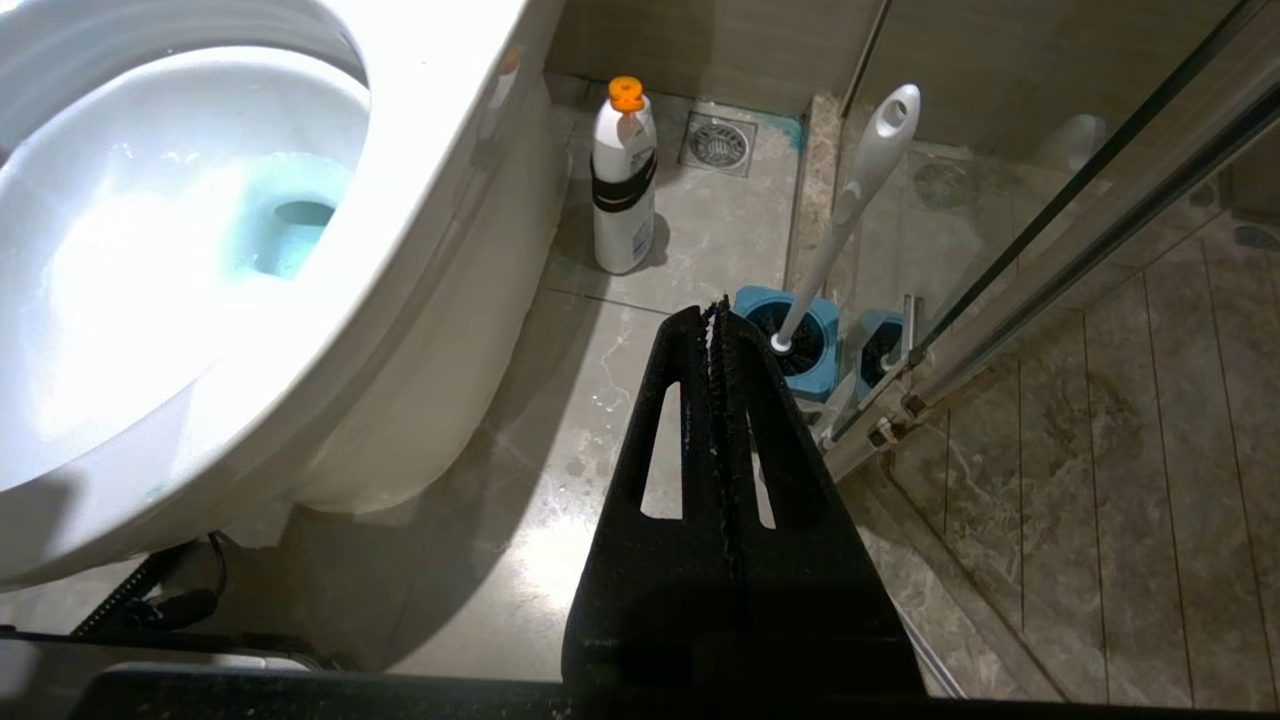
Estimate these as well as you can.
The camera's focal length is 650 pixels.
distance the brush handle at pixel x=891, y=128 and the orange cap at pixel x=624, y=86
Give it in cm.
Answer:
29.0 cm
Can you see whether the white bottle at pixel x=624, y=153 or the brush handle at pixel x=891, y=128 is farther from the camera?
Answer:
the white bottle
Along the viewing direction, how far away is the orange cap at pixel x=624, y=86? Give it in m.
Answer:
0.579 m
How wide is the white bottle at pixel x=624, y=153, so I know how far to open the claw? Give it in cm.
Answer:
6.4 cm
